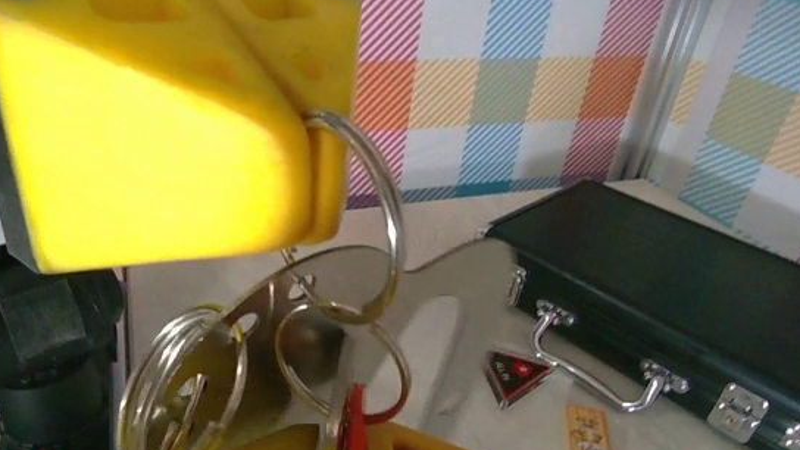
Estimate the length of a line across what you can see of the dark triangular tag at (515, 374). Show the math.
Physical size ≈ 4.3 cm
Edges: (497, 350), (528, 391)
Size in the image = √((528 − 497)² + (391 − 350)²) = 51 px
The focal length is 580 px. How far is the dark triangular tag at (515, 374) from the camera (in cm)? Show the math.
Distance = focal length × physical size / size in the image = 580 × 4.3 / 51 = 48.9 cm
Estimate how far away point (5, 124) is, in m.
0.066
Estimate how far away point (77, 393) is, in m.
0.353
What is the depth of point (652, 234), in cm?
55.1
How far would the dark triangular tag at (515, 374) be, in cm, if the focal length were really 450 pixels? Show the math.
Distance = focal length × physical size / size in the image = 450 × 4.3 / 51 = 37.9 cm
